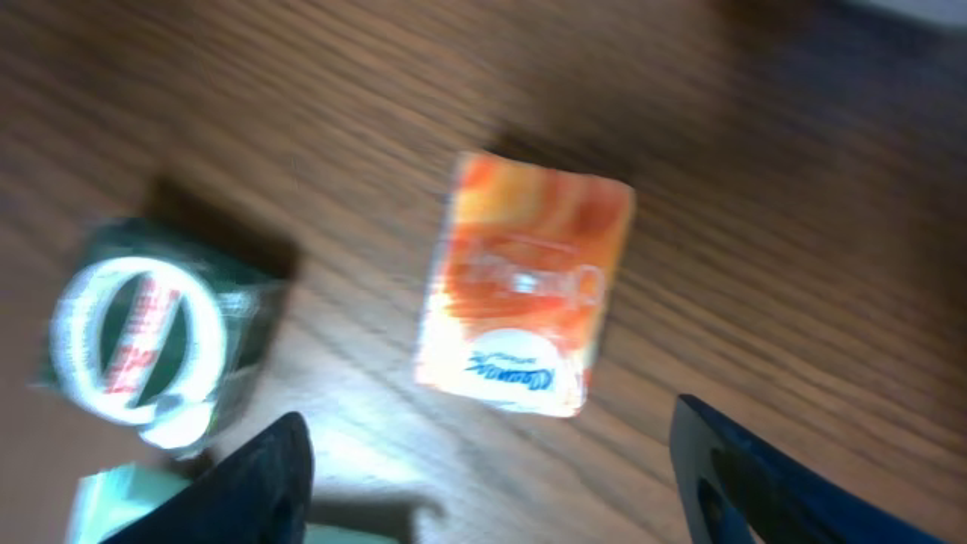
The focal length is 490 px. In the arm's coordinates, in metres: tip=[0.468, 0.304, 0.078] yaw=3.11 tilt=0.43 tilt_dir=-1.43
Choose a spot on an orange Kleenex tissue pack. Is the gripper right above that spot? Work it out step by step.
Orange Kleenex tissue pack: at (532, 242)
Where the gripper would land: (492, 383)
Offset right in the picture ≈ 0.012 m
Offset up in the picture ≈ 0.042 m
Picture right, in the arm's axes = (cos(yaw), sin(yaw)) = (cos(3.11), sin(3.11)) = (-1.000, 0.032)
Picture up, in the arm's axes = (-sin(yaw), cos(yaw)) = (-0.032, -1.000)
Move = offset right · picture right + offset up · picture up = 0.012 · (-1.000, 0.032) + 0.042 · (-0.032, -1.000) = (-0.013, -0.042) m
Goal = tip + move = (0.468, 0.304) + (-0.013, -0.042) = (0.455, 0.262) m
Length of the move = √((-0.013)² + (-0.042)²) = 0.044 m
Lined up (within 0.02 m)? 0.044 ≥ 0.02, so no
